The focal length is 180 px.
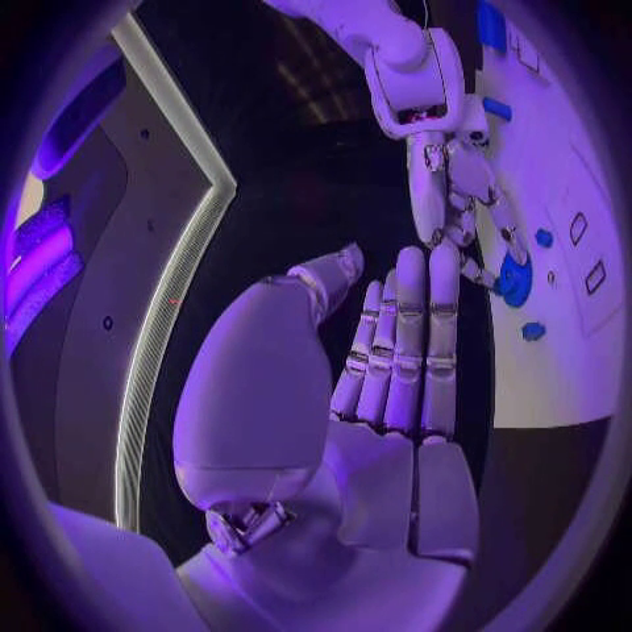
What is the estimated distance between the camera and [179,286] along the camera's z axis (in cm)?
114.1

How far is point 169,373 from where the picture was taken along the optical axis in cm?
95.4

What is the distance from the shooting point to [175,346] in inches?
39.92

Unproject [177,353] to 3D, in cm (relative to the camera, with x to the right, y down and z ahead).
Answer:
(-96.7, 21.1, 98.6)

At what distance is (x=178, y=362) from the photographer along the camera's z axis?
3.128 feet

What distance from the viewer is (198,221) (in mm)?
1283

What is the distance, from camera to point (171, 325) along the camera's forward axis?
1073mm

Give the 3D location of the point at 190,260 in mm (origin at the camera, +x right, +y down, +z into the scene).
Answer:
(-1053, -359, 1222)

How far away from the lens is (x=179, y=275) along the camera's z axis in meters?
1.144

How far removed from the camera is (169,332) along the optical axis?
1051mm

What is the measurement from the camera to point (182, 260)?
1162 millimetres

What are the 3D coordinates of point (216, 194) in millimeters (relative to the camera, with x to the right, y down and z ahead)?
(-997, -939, 1433)
